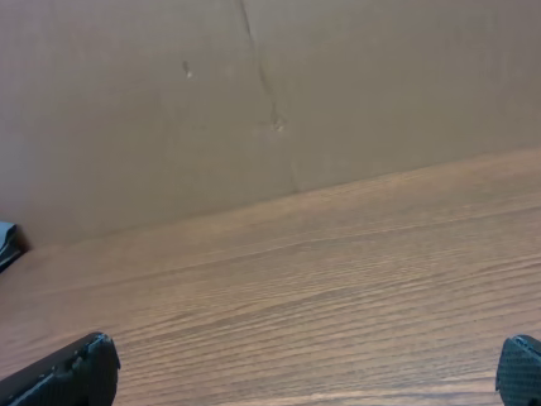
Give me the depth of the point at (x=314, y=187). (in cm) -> I'd say 63.7 cm.
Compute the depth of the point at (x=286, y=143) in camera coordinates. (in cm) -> The camera is 60.9 cm from the point at (x=286, y=143).
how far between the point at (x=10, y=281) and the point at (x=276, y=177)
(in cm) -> Looks like 45.0 cm.
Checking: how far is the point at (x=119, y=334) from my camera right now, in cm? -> The camera is 45.3 cm from the point at (x=119, y=334).
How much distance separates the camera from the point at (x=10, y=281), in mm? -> The camera is 681 mm from the point at (x=10, y=281).
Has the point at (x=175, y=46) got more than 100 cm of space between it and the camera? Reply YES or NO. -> NO
